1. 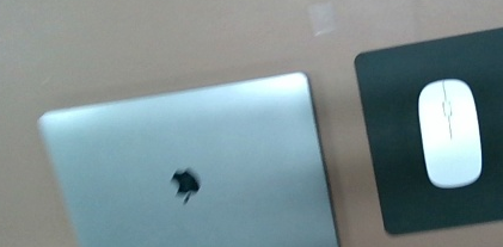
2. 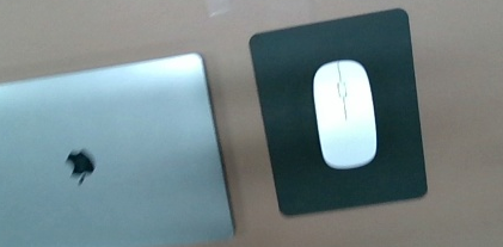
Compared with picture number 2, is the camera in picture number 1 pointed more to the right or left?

Left.

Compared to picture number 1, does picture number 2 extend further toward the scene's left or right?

Right.

